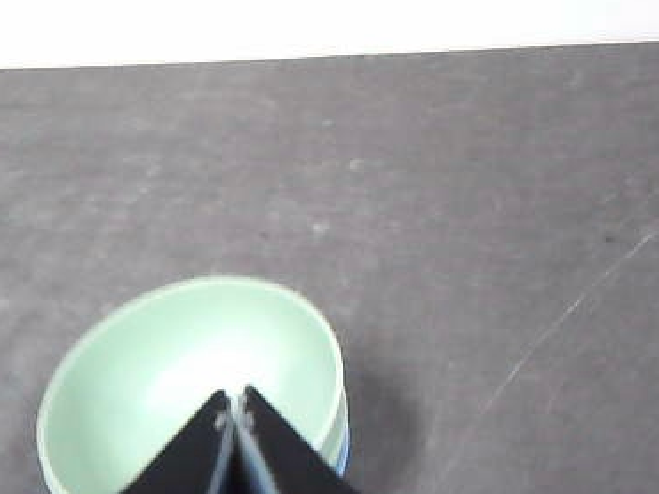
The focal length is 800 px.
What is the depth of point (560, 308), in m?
0.470
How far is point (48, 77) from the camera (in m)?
0.838
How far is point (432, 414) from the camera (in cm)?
42.2
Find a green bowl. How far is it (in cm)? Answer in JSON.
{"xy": [144, 368], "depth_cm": 41.5}
